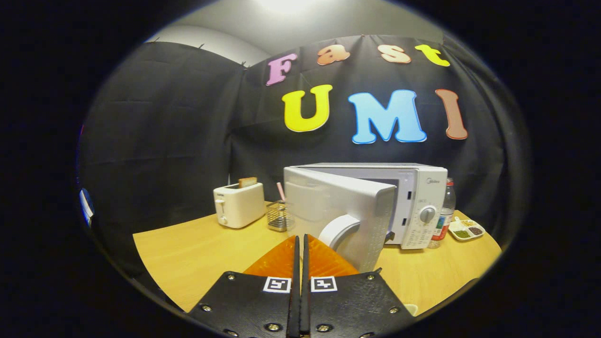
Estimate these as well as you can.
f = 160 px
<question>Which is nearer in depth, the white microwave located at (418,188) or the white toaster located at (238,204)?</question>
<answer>The white microwave</answer>
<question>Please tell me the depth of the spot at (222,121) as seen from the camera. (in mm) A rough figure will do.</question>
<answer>985 mm</answer>
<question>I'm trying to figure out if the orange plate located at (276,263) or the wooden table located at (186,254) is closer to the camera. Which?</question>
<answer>The orange plate</answer>
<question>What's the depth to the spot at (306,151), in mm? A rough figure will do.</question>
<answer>807 mm</answer>
